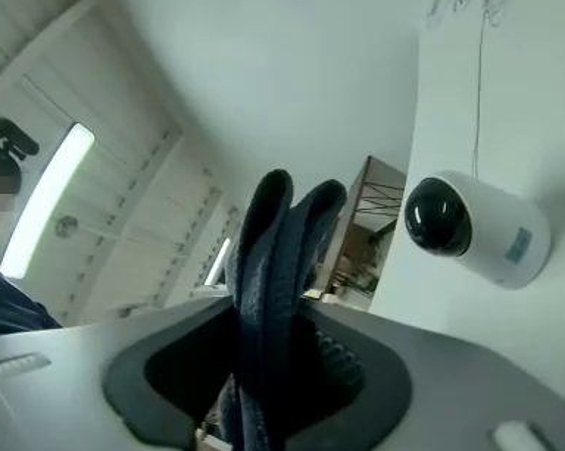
**Say the depth of the spot at pixel (295, 12). I need it in cm.**
68.5

**Please report how much more distance separates the camera from the spot at pixel (139, 157) than from the spot at pixel (440, 207). I need it in cm.**
176.1

**Where along the depth axis is the spot at pixel (267, 272), counting from the camera in cm?**
8.9

**Estimate how far from the lens the spot at pixel (237, 50) is. I need it in cm.**
97.0

